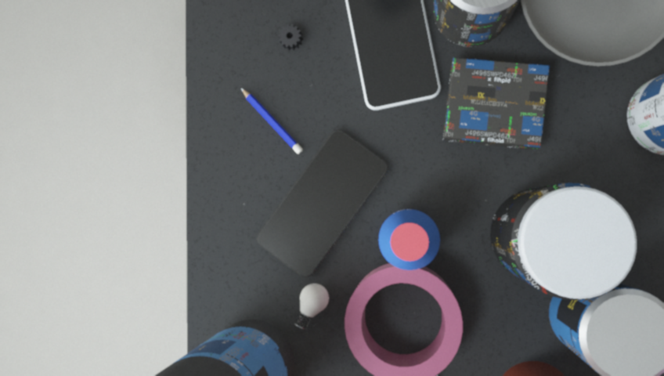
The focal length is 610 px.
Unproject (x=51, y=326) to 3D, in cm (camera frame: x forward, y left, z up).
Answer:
(134.6, 61.8, -30.4)

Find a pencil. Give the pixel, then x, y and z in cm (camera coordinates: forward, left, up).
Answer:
(272, 122), at (61.7, 6.0, 6.6)

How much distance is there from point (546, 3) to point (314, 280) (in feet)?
1.16

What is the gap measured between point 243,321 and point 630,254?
1.175 feet

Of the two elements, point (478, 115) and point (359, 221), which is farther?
point (359, 221)

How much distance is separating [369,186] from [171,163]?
82.2cm

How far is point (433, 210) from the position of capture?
23.69 inches

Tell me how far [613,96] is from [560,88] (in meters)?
0.05

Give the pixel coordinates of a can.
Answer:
(613, 330)

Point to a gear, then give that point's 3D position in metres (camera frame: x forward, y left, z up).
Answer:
(290, 33), at (0.615, 0.042, 0.156)

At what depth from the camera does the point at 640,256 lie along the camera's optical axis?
0.58 meters

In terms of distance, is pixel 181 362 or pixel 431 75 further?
pixel 431 75

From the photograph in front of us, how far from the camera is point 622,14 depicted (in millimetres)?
582

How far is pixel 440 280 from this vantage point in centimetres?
55.5

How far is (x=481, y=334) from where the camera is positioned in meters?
0.59

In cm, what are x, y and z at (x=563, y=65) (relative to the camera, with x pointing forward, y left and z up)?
(59.1, -22.4, 11.9)

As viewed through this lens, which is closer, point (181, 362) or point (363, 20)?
point (181, 362)

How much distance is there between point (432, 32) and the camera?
607 mm

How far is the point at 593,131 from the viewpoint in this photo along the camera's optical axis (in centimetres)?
58.6

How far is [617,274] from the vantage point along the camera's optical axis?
1.447ft
